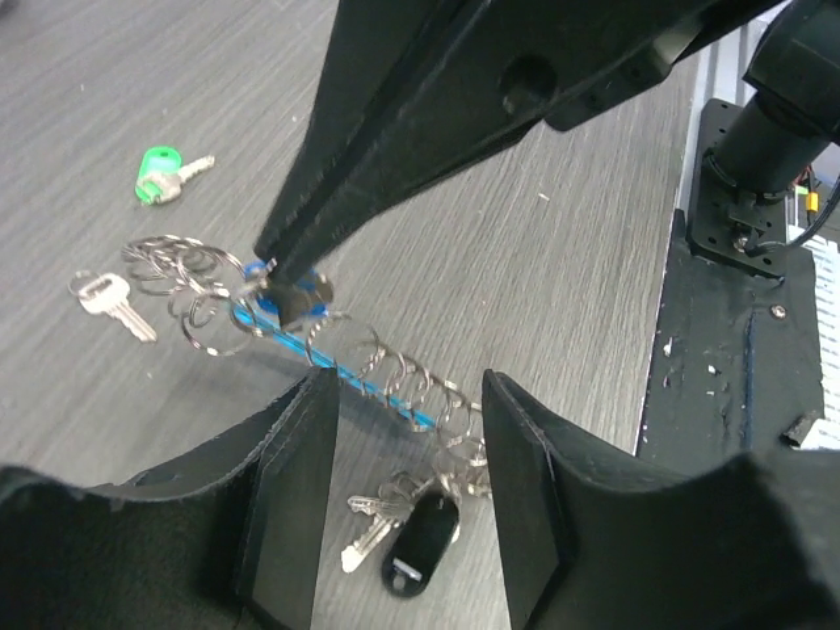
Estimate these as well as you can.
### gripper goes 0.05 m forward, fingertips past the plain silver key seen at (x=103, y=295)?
No.

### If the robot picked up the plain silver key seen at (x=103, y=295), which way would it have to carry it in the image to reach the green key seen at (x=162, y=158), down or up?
Up.

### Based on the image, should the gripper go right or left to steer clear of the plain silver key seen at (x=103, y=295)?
Right.

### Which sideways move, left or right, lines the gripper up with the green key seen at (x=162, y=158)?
Left.

